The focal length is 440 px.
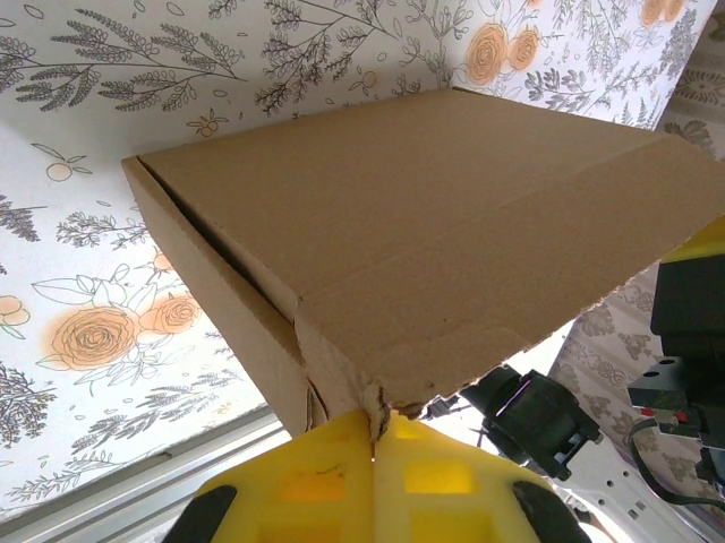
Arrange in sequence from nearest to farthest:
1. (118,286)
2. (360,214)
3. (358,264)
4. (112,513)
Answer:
(358,264) < (360,214) < (118,286) < (112,513)

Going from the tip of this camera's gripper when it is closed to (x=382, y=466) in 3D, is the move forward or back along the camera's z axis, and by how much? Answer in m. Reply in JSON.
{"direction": "back", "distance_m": 0.025}

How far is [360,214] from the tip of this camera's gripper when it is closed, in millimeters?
64

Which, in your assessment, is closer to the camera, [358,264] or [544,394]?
[358,264]

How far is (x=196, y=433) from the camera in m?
0.314

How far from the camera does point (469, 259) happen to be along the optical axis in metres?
0.110

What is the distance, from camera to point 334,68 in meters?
0.232

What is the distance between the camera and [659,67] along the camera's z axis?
0.452m

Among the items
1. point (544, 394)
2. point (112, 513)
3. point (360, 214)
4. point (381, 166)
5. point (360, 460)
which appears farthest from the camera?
point (544, 394)

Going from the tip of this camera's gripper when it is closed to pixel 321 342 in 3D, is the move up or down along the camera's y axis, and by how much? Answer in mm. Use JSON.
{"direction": "up", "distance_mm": 20}

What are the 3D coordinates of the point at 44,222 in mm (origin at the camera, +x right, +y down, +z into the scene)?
(-138, -21, 187)

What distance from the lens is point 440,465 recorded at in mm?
71

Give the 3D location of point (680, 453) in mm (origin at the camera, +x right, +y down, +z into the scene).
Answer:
(430, 248, 599)

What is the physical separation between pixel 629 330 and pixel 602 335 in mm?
46

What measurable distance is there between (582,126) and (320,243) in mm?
145

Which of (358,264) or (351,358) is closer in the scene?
(351,358)

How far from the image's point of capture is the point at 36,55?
0.158m

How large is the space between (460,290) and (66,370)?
224mm

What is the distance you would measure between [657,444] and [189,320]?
0.671 metres

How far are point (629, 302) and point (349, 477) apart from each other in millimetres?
709

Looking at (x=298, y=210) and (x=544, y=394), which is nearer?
(x=298, y=210)

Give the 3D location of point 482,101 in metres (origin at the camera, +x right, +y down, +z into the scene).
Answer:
(0.064, -0.094, 0.242)

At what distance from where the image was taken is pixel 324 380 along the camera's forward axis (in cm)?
9.9

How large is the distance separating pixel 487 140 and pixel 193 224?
121 millimetres

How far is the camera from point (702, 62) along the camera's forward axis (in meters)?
0.516

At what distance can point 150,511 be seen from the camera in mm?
326

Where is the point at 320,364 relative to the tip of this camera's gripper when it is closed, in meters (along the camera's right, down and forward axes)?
(-0.012, -0.014, 0.004)
